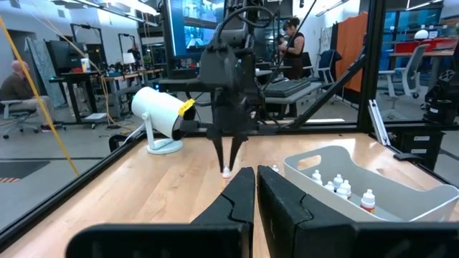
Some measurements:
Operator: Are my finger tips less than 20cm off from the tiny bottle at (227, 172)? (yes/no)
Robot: no
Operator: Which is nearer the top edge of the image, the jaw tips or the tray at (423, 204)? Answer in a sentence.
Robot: The jaw tips are closer to the top edge than the tray at (423, 204).
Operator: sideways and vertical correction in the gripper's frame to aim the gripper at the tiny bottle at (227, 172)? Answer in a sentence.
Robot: Aligning the claw with the tiny bottle at (227, 172) in the gripper's own frame takes 19mm to the left and 192mm down.
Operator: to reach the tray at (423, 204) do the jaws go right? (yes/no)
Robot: yes
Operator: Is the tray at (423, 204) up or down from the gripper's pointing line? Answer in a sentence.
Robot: To aim directly at the tray at (423, 204), the end effector must shift, in its own frame, down.
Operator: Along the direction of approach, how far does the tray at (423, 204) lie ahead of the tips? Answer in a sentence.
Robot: In the pointing direction, the distance still to close between the jaws and the tray at (423, 204) is 156mm.
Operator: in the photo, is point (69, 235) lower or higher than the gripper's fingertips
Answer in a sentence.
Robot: Point (69, 235) is lower in the photo.
